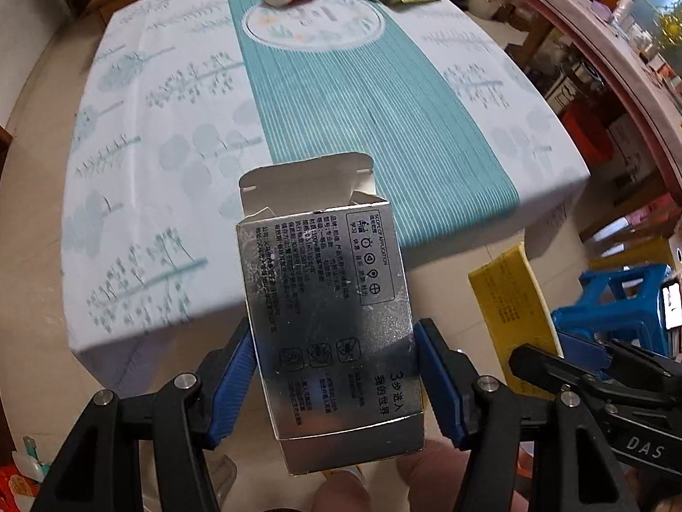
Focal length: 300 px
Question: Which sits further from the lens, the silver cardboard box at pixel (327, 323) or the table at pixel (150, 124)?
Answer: The table

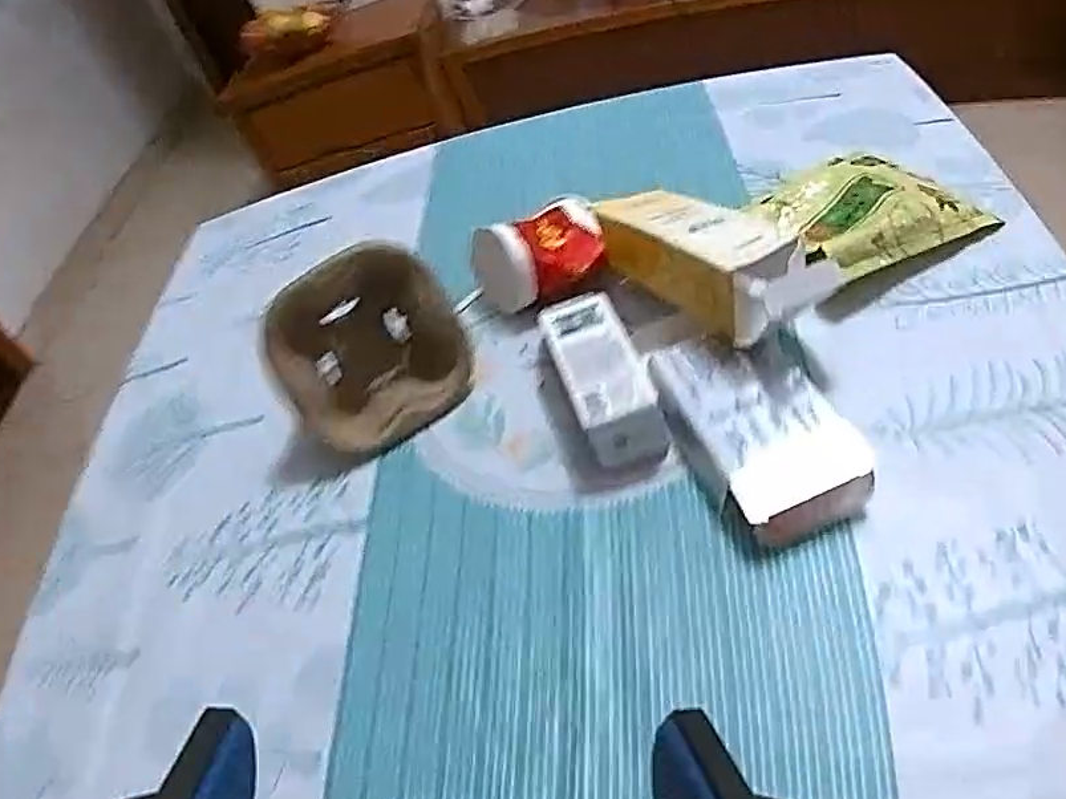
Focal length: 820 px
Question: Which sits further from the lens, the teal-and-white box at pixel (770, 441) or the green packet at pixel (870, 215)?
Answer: The green packet

